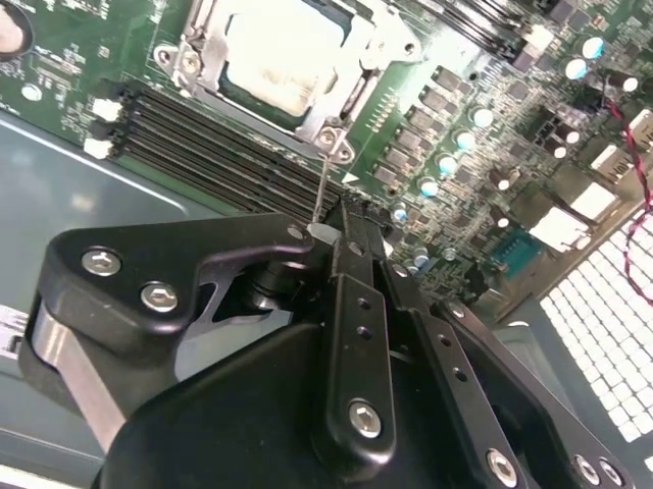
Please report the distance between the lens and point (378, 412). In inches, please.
Depth: 2.5 in.

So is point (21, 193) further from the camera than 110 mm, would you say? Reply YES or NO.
YES

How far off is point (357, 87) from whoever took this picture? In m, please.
0.181 m or so.

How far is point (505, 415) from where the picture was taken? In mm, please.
Its depth is about 94 mm.

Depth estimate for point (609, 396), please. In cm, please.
That's 15.1 cm.

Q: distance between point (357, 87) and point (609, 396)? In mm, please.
I'd say 161 mm.

